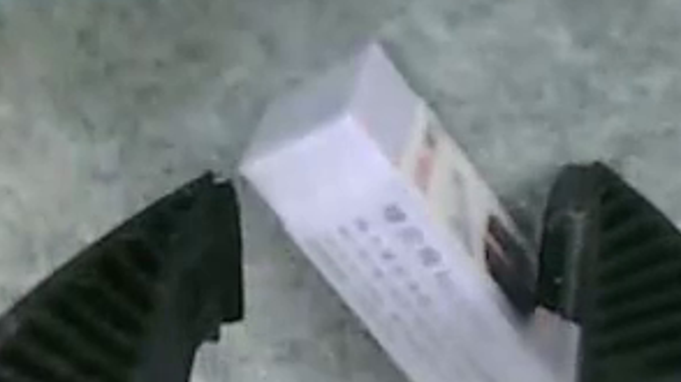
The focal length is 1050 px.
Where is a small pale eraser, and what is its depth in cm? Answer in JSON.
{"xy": [371, 188], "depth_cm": 10.4}
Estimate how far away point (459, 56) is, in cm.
11.2
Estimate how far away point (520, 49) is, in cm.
11.0
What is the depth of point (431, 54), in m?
0.112
